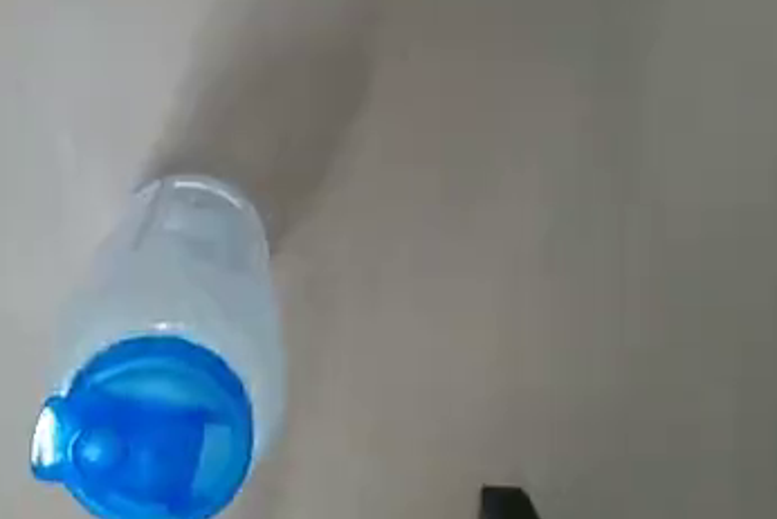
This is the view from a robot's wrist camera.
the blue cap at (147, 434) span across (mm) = 63
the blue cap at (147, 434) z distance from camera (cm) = 26.8
